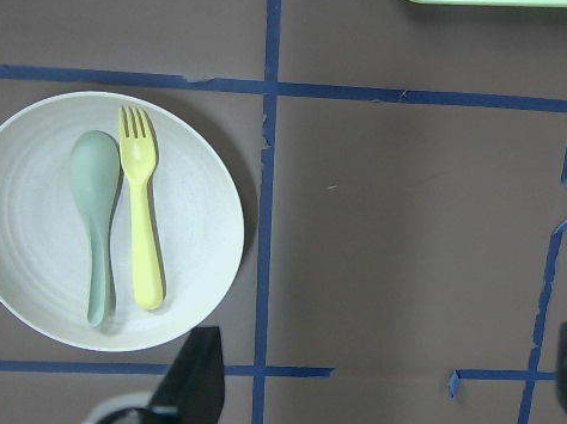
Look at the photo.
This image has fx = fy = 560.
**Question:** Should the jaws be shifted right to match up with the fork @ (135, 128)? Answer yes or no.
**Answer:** no

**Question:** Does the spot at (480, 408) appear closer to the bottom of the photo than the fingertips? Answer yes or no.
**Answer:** Yes.

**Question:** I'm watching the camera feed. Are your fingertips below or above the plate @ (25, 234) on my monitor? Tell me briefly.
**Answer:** The fingertips appear below the plate @ (25, 234) in the shot.

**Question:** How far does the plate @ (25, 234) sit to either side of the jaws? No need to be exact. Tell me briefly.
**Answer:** Should be 10 inches to the left.

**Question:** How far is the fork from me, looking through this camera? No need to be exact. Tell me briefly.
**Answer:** 16 inches or so.

